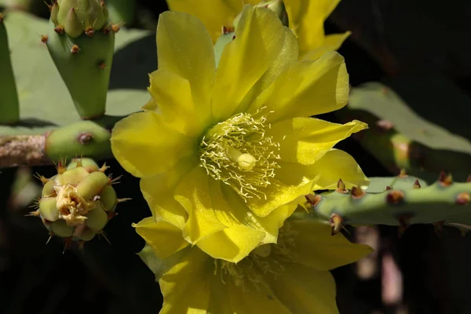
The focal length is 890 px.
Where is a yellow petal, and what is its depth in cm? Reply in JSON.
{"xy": [246, 59], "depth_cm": 28.1}
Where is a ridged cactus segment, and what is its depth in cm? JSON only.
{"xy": [77, 201], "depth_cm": 26.0}
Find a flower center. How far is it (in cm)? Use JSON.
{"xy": [240, 154], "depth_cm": 29.4}
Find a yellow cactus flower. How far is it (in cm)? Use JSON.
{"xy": [235, 133], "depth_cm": 29.9}
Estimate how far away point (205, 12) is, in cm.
32.8
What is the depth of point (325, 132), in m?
0.29
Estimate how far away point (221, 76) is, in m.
0.28
